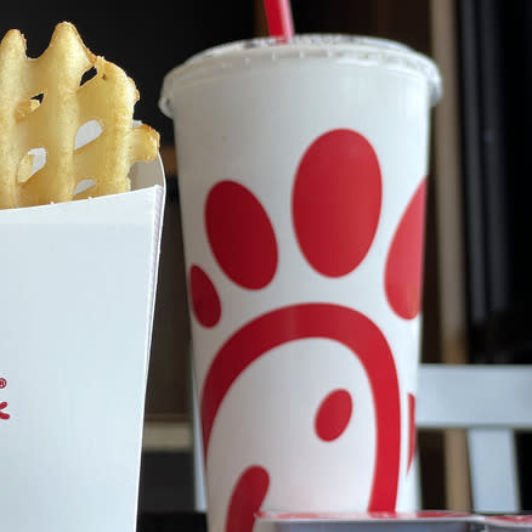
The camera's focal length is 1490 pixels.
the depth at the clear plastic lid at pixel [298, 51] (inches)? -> Along the camera's viewing axis, the clear plastic lid at pixel [298, 51] is 19.2 in out.
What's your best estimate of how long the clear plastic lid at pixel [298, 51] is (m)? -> Measured end to end, the clear plastic lid at pixel [298, 51] is approximately 0.088 m.
